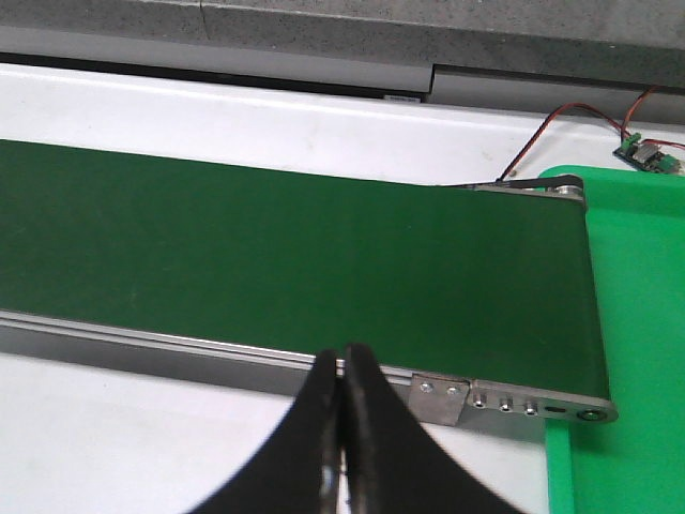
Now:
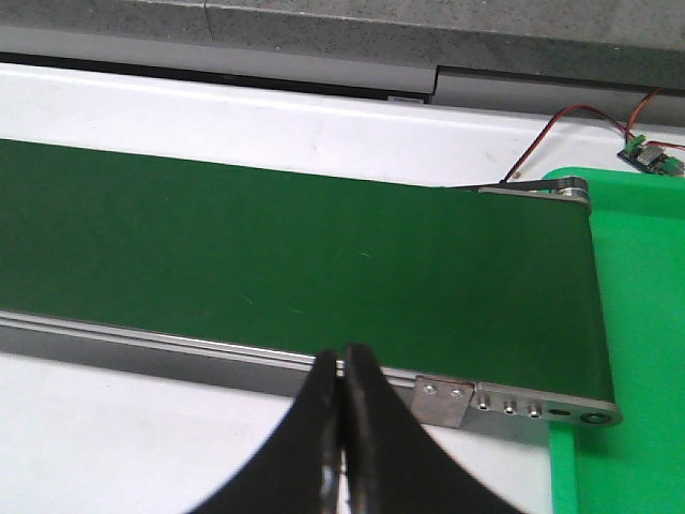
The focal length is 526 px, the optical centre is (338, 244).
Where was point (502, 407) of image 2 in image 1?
[498, 404]
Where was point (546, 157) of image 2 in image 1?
[542, 156]
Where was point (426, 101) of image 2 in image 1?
[422, 100]
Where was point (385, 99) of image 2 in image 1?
[382, 97]
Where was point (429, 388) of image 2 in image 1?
[425, 386]
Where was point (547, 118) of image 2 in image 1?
[543, 116]
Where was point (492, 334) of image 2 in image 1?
[489, 332]
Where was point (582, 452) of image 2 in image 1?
[578, 449]
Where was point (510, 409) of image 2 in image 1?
[506, 406]
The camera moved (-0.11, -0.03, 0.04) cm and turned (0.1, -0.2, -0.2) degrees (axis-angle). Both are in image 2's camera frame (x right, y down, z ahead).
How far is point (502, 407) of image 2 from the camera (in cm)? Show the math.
Same point in image 1: (498, 404)
Lens distortion: small
With the camera's turn undone = (498, 404) rotated by (-0.1, 0.2, 0.2) degrees = (500, 406)
Parallax in x = 500 - 502 = -2 px, too small to triangulate
Estimated depth ≈ 30.3 cm
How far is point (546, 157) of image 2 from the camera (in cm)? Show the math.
Same point in image 1: (542, 156)
Lens distortion: small
With the camera's turn undone = (542, 156) rotated by (-0.1, 0.2, 0.2) degrees = (544, 158)
Parallax in x = 544 - 546 = -2 px, too small to triangulate
Estimated depth ≈ 50.3 cm
